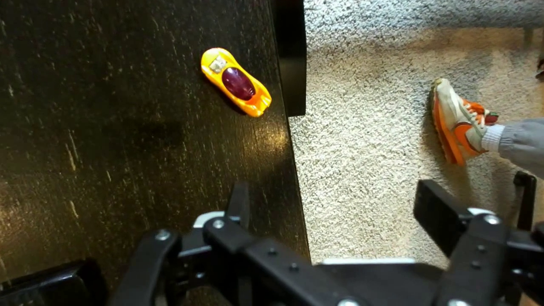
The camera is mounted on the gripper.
i need the depth for point (245,162)
Give it in inches.
12.4in.
If I'm looking through this camera, how far away is point (300,55)? Give it in inches.
Its depth is about 24.3in.
Depth reading at point (114,228)? Give it in inches.
It's 10.8in away.
Measure the straight-line distance from point (85,41) to point (300,55). Give it in inches.
Somewhere around 17.1in.
